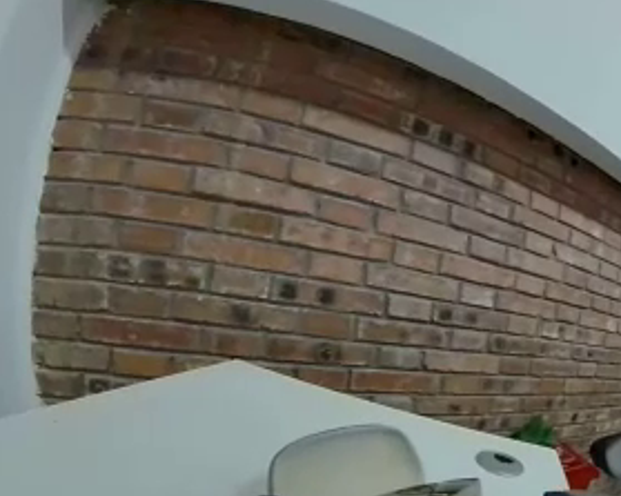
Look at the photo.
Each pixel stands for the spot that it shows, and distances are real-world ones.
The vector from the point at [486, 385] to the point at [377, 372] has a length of 32.5cm.
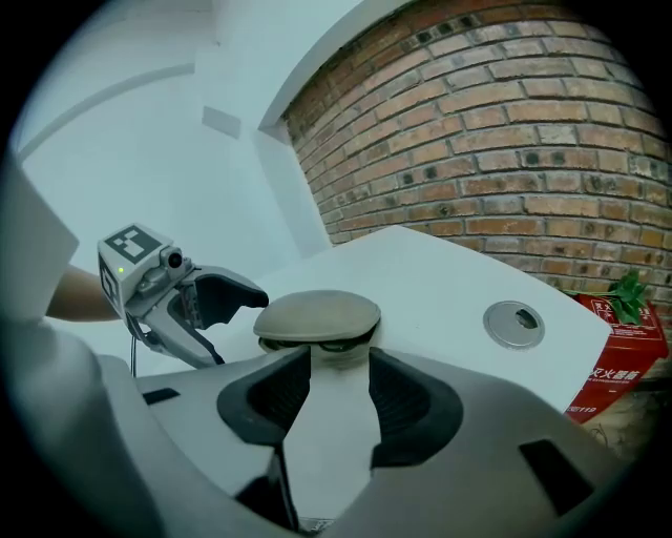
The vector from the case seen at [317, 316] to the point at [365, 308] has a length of 4.7cm.
